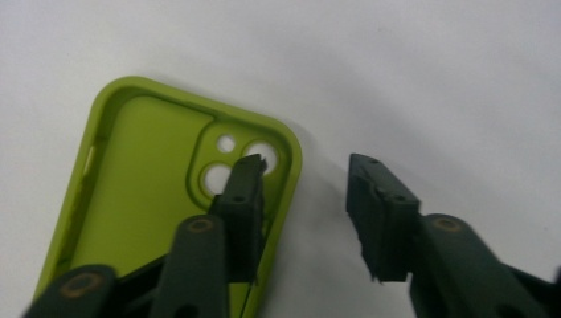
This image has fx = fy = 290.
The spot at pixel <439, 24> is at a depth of 4.5 in.
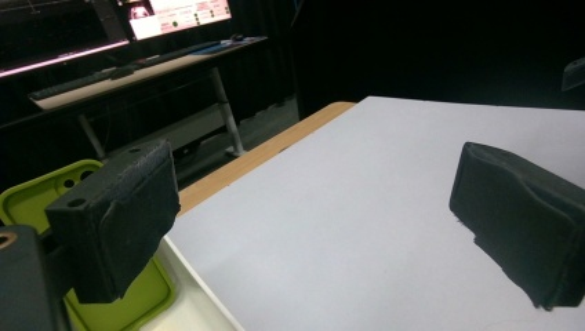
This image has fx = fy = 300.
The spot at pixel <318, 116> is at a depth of 27.1 in.
